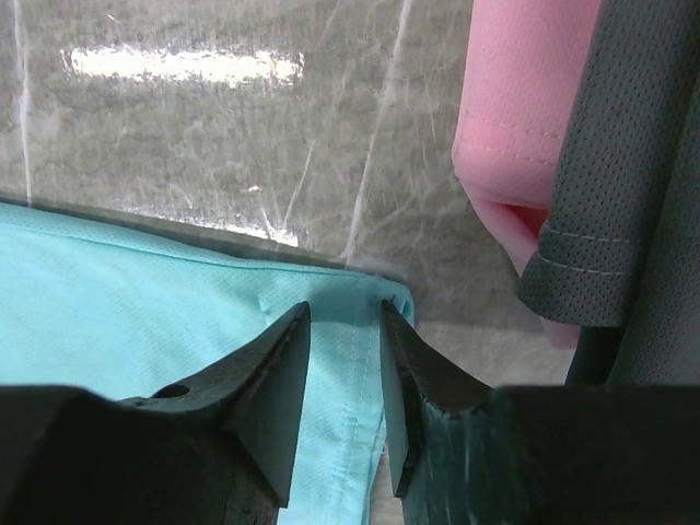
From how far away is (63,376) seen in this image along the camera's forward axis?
191 millimetres

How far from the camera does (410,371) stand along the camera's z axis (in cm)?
8.8

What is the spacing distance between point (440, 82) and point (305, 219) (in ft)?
0.195

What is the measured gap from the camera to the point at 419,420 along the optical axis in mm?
61

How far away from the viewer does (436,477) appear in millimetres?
60

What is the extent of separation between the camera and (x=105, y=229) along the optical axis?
155mm

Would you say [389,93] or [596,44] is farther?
[389,93]

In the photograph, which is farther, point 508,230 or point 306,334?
point 306,334

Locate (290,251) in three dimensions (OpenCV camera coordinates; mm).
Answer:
(-24, -3, 150)

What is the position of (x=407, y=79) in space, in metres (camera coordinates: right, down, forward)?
(0.014, -0.051, 0.122)

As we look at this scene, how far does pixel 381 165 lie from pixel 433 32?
0.129ft

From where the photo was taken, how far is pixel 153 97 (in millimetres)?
134

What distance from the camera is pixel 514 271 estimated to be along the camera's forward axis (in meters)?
0.143

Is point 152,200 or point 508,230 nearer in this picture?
point 508,230

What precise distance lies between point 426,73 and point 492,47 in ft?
0.081

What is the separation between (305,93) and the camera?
12.7 cm

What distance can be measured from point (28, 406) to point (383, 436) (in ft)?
0.540

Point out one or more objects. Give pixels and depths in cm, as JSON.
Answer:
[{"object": "dark grey shirt", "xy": [623, 186], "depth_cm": 7.9}, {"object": "pink shirt", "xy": [514, 98], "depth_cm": 10.0}]
